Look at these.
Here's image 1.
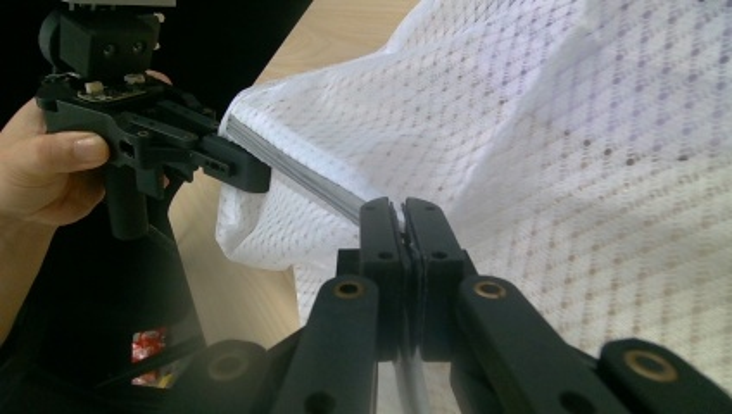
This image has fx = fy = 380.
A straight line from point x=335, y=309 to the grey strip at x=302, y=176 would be 10 cm long.
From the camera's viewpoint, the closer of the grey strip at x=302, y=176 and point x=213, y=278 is the grey strip at x=302, y=176.
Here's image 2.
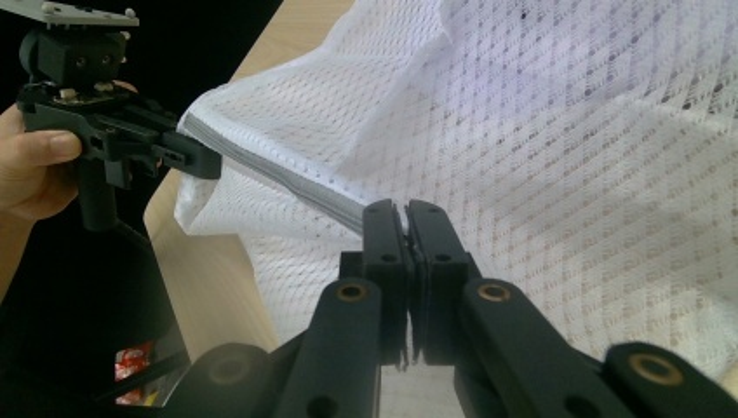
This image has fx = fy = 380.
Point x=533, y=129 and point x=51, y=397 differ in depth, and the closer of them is point x=533, y=129.
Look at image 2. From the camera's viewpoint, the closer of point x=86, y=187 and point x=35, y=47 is point x=35, y=47.
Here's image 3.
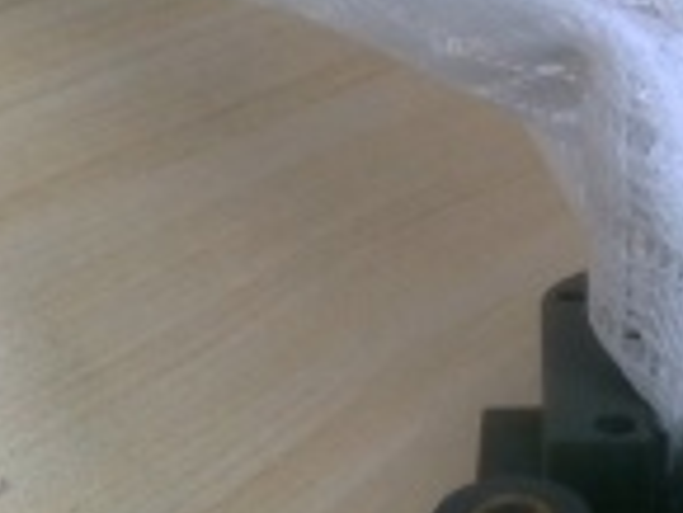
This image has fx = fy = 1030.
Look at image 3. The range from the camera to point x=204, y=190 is 15 cm.
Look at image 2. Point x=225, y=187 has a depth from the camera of 22 cm.
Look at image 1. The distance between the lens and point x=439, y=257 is 8 cm.
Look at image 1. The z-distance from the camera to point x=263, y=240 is 20 cm.
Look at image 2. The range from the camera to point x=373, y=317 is 6 cm.
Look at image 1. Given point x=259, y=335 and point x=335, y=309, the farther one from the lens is point x=259, y=335.
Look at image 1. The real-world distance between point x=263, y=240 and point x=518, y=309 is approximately 16 cm.
